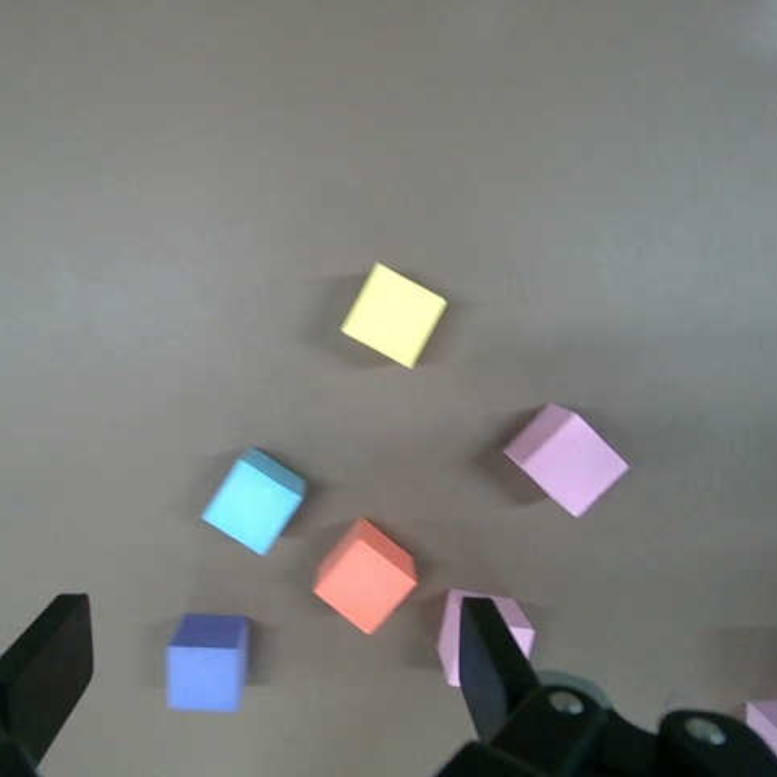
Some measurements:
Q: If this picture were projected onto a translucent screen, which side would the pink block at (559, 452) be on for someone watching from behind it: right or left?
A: Left.
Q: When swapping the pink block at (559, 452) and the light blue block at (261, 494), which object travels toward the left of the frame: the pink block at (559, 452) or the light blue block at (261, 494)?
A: The pink block.
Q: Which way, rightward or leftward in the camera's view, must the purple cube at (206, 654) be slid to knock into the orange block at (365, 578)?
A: Rightward.
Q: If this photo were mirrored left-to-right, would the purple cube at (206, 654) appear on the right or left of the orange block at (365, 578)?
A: Right.
